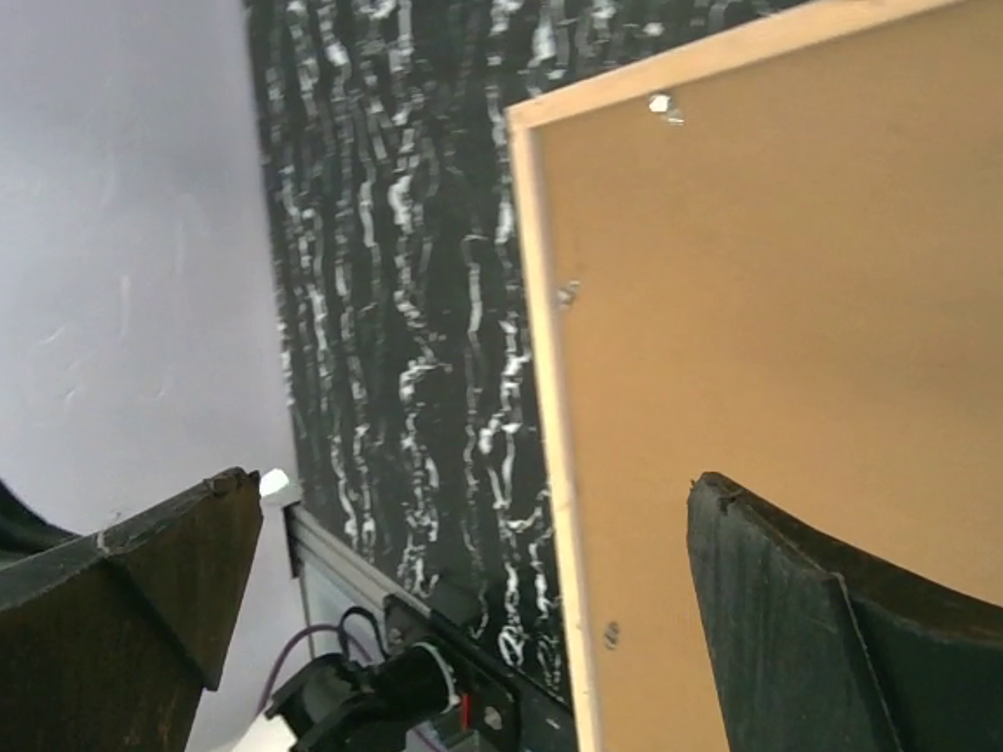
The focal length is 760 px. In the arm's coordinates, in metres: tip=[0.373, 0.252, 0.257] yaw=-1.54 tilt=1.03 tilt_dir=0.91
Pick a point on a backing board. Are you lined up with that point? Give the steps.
Backing board: pixel (883, 312)
Going straight down, the gripper lands at: (950, 333)
Gap right in the image ~ -0.027 m
Gap up in the image ~ 0.004 m
Image right, in the arm's axes = (cos(yaw), sin(yaw)) = (cos(-1.54), sin(-1.54)) = (0.031, -1.000)
Image up, in the arm's axes = (-sin(yaw), cos(yaw)) = (1.000, 0.031)
Move = gap right * image right + gap up * image up = -0.027 * (0.031, -1.000) + 0.004 * (1.000, 0.031) = (0.003, 0.027) m
New position = tip + move = (0.373, 0.252) + (0.003, 0.027) = (0.376, 0.279) m
Length of the move = sqrt(0.003**2 + 0.027**2) = 0.027 m
Lined up (within 0.02 m)? 0.027 >= 0.02, so no
